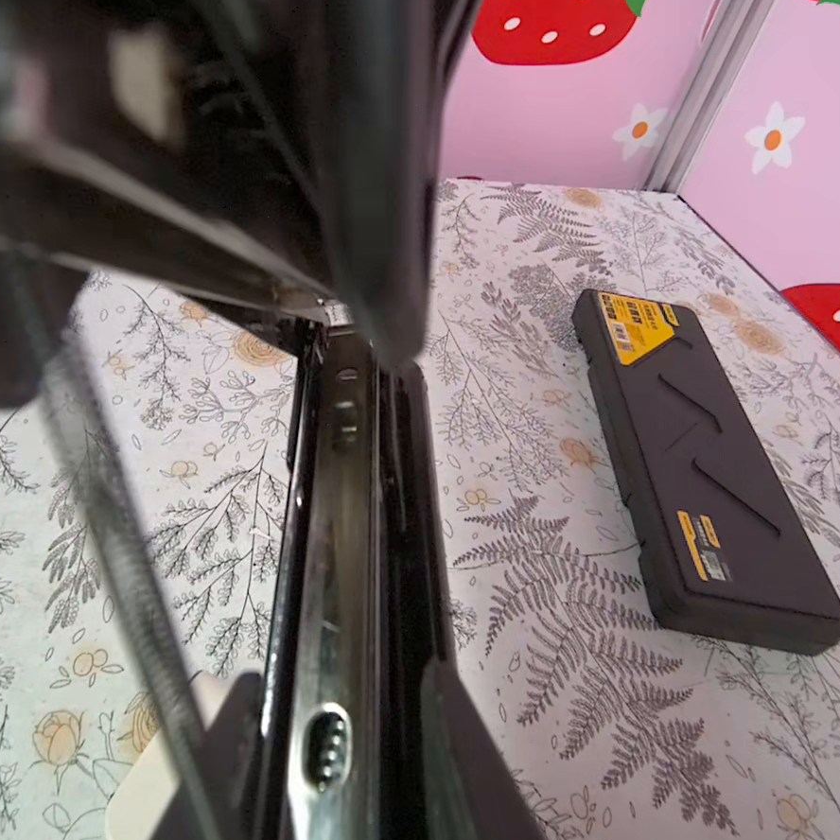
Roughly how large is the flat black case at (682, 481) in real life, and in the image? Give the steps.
Actual span ≈ 24.5 cm
Opposite edges: (586, 290), (767, 647)
Span in pixels = √((767 - 586)² + (647 - 290)²) = 400 px
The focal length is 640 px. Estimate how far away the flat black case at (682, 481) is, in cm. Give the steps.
Depth = focal length · actual span / span in pixels = 640 · 24.5 / 400 = 39.2 cm
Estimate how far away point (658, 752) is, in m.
0.273
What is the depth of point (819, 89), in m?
0.582
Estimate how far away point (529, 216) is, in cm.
61.5
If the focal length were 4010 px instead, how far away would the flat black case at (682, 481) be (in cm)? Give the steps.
Depth = focal length · actual span / span in pixels = 4010 · 24.5 / 400 = 245.6 cm
